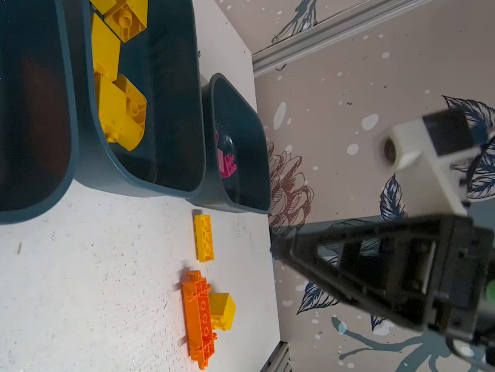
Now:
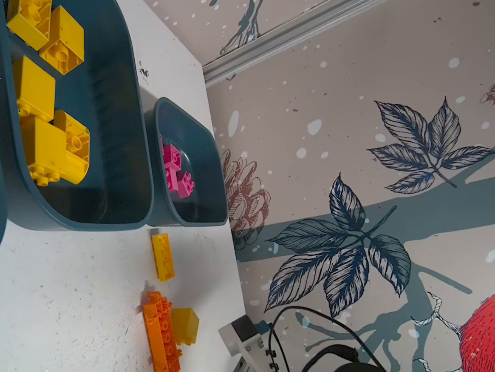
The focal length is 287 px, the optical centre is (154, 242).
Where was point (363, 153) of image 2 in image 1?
hidden
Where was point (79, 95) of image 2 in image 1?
[137, 64]
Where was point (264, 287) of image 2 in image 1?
[300, 288]
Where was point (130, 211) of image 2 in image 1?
[182, 180]
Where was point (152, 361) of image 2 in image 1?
[187, 340]
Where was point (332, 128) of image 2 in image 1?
[390, 124]
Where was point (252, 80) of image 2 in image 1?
[303, 71]
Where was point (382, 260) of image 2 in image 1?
hidden
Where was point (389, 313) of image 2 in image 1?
hidden
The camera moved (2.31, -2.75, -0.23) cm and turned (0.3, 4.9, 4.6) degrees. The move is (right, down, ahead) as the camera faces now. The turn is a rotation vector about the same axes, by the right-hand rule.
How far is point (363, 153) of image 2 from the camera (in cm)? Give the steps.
Same point in image 1: hidden, so can't triangulate
Depth by eye ≈ 64.7 cm
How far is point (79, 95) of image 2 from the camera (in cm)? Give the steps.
Same point in image 1: (137, 64)
Lens distortion: small, but non-square pixels can throw off triangulation
Depth by eye ≈ 32.9 cm
